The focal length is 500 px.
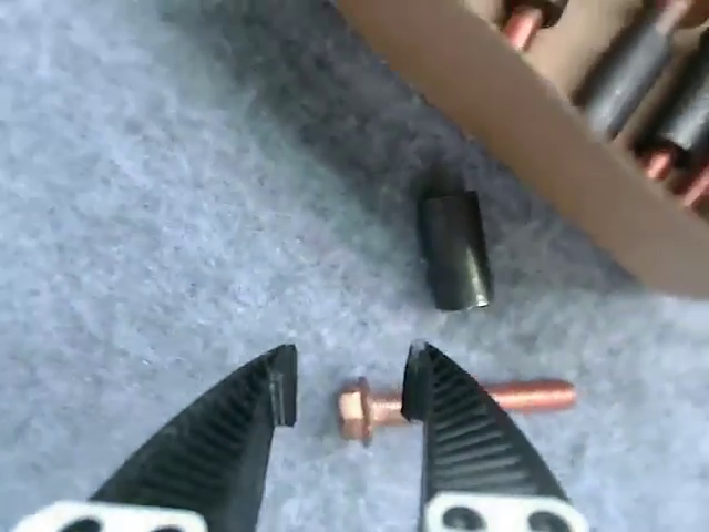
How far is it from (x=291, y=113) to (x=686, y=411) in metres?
0.16

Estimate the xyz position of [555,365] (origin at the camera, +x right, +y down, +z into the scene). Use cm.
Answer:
(6.5, 3.4, 15.8)

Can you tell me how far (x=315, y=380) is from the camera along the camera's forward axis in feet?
0.53

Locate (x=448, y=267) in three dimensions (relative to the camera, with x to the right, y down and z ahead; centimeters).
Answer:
(3.1, 0.4, 15.2)

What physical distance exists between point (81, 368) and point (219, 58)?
0.11 m

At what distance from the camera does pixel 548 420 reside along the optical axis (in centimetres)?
15.9

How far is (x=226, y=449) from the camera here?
0.09m

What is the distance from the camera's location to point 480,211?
0.16 meters

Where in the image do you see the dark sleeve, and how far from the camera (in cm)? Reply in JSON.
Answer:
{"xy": [454, 249], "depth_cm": 15.2}

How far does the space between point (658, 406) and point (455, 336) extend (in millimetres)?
69

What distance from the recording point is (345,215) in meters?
0.16

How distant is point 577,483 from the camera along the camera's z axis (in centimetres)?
16.0

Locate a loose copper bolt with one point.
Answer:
(504,395)

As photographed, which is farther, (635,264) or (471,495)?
(635,264)

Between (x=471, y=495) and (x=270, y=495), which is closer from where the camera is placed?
(x=471, y=495)

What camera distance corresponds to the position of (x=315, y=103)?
6.44 inches

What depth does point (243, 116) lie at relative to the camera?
16.2 cm

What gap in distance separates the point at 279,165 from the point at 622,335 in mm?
121
